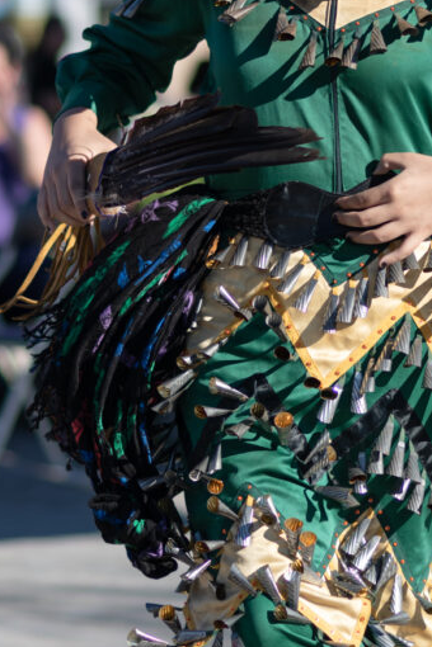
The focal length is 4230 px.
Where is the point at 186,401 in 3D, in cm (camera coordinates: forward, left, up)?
(612, 4, -11)

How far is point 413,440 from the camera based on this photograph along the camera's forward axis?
609 centimetres

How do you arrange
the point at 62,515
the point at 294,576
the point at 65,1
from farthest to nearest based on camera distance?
the point at 65,1, the point at 62,515, the point at 294,576

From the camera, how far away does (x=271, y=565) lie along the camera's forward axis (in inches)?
231

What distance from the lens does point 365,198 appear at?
582 centimetres

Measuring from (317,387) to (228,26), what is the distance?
58 cm

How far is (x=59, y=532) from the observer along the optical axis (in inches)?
600

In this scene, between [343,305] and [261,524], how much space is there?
33 centimetres

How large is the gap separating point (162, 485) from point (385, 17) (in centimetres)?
75

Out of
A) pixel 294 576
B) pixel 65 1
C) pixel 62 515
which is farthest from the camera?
pixel 65 1

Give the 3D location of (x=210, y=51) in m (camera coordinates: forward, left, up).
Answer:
(6.31, 0.01, 0.41)

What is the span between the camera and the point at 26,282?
21.3 ft

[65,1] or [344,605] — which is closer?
[344,605]

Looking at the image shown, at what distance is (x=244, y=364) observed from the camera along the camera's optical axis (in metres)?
6.04

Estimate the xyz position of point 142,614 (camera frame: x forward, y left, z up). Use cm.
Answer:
(1246, 21, -86)

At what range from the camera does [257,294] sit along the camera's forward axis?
6008 millimetres

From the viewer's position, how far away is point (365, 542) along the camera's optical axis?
6049 millimetres

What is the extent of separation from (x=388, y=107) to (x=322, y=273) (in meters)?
0.28

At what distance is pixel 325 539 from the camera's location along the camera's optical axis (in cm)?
597

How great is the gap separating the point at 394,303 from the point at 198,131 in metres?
0.38

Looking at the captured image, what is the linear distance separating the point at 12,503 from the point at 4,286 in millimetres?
1444

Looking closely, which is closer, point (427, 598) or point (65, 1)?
point (427, 598)
